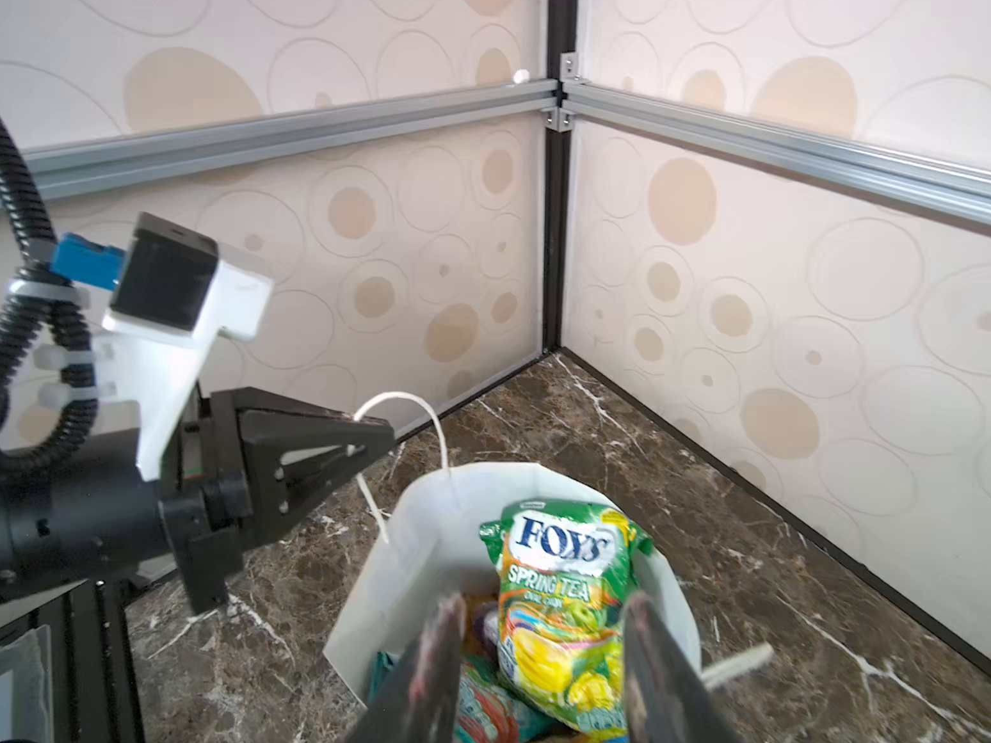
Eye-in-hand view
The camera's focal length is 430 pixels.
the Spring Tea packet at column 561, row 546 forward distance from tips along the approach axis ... 16 cm
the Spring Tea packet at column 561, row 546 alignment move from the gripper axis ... 2 cm to the right, 15 cm down
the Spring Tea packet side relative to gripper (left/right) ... right
